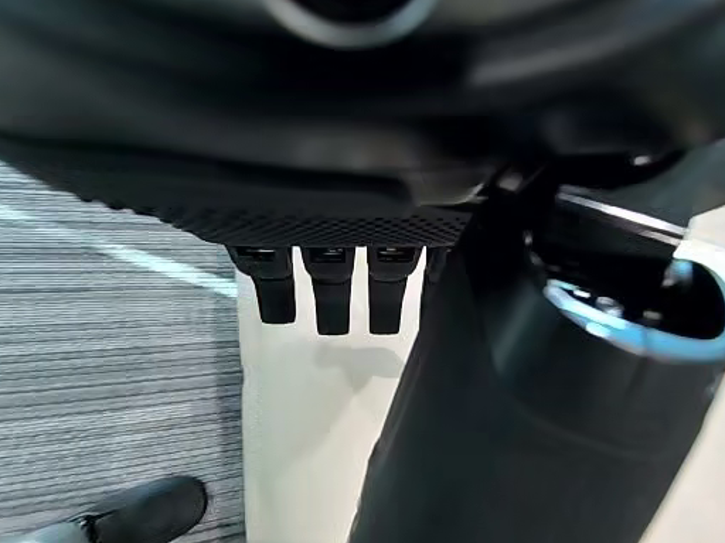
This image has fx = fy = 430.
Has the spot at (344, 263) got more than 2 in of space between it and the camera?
yep
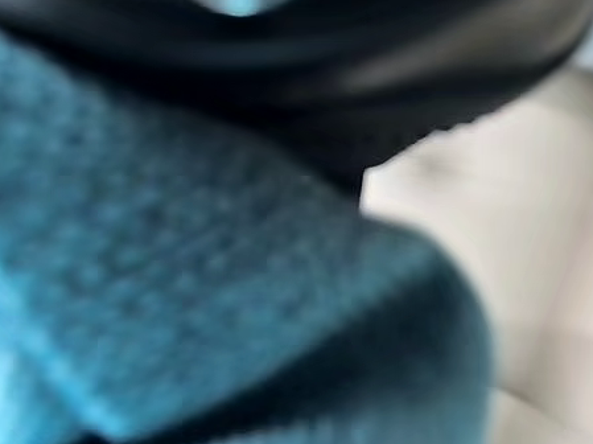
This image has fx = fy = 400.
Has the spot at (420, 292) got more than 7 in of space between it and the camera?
nope
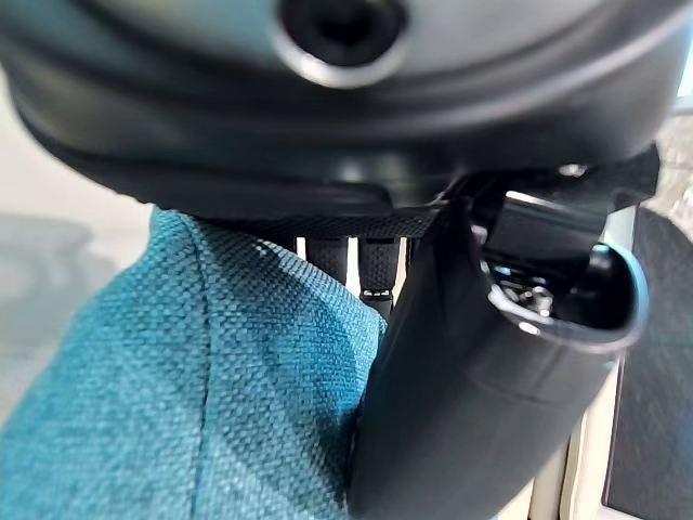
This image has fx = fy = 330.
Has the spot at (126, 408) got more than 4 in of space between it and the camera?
nope
